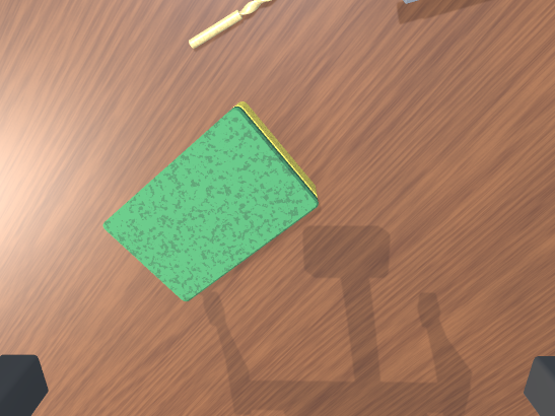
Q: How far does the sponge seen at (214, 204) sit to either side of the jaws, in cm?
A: Left 3.2 centimeters.
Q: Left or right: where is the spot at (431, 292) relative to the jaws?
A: Right.
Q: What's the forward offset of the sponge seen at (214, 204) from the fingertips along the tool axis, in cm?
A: 9.3 centimeters.
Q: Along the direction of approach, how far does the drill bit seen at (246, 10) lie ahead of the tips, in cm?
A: 11.3 centimeters.
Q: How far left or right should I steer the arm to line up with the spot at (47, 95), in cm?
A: Left 11.3 centimeters.
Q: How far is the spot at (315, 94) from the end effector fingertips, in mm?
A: 127 millimeters.
